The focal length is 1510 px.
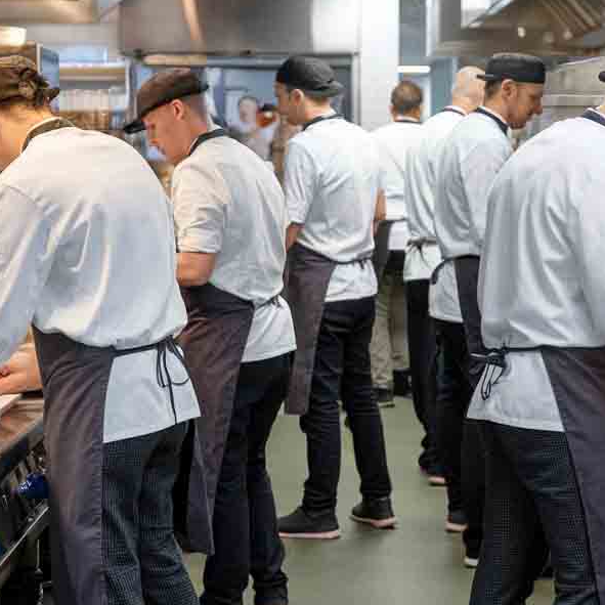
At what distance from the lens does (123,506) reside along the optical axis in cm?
318

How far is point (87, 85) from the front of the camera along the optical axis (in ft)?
33.9

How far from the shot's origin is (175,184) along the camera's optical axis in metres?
4.23

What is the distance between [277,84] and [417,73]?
296 inches

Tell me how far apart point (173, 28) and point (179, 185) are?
21.0 ft

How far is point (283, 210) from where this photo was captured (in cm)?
442

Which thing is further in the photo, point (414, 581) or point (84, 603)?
point (414, 581)

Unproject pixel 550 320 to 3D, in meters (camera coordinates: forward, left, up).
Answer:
(3.09, -0.51, -0.04)

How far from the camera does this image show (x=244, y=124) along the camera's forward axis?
10.4m

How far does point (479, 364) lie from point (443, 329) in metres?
2.13

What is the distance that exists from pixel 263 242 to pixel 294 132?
5.90 meters

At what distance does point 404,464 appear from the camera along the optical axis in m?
7.11

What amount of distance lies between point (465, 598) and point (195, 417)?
1.92m

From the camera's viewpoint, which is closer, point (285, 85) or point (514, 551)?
point (514, 551)

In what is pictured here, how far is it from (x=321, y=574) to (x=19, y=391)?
70.2 inches

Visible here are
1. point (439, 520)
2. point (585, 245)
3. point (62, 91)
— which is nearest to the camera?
point (585, 245)

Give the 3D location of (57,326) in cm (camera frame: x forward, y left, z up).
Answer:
(307, 49, -5)

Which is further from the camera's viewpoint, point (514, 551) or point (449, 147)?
point (449, 147)

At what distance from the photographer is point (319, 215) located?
5613 mm

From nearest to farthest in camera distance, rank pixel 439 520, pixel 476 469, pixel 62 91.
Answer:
pixel 476 469 < pixel 439 520 < pixel 62 91

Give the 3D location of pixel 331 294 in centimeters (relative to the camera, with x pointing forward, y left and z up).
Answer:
(555, -11, 3)

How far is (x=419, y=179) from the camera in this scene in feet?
21.8

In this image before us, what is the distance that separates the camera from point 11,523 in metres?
3.48
